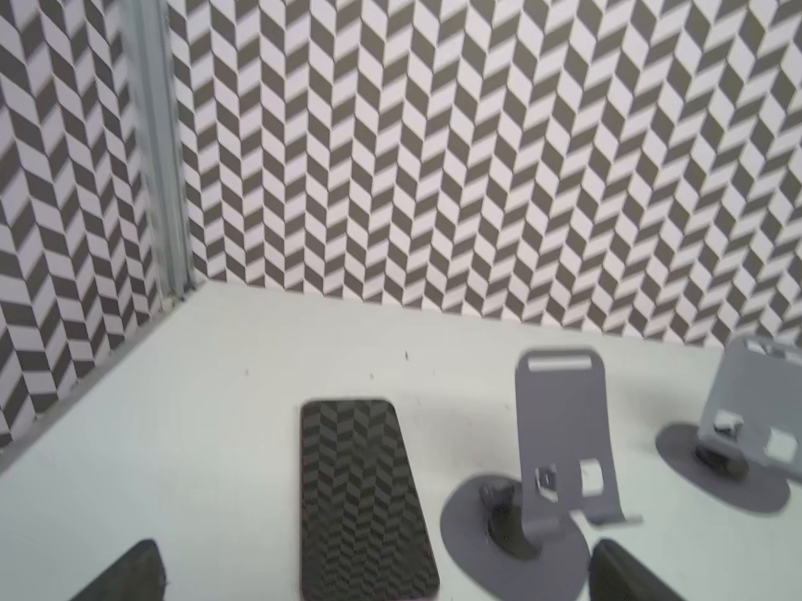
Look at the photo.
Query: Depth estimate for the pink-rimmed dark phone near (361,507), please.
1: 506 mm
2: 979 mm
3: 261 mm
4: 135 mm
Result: 3: 261 mm
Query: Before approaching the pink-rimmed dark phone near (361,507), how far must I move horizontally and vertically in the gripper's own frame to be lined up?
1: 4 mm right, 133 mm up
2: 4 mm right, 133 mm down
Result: 2: 4 mm right, 133 mm down
